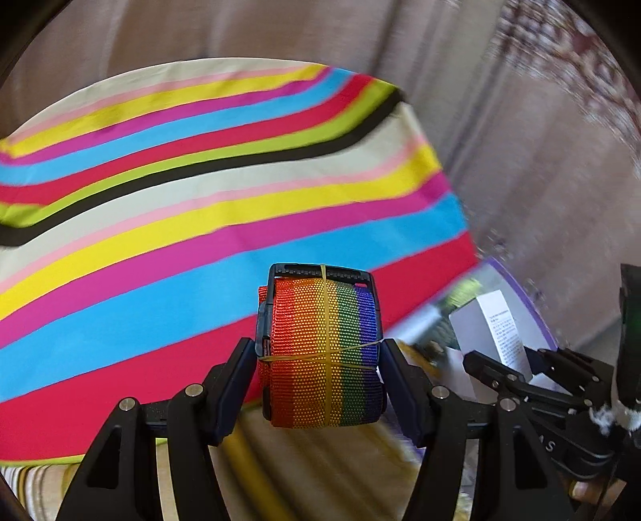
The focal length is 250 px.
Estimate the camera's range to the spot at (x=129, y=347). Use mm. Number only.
139
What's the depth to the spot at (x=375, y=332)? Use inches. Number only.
4.3
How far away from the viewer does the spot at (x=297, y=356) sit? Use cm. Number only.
9.7
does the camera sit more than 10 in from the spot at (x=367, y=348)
no
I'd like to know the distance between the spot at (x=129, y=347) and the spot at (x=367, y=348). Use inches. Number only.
6.6
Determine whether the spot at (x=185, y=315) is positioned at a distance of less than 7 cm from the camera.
no
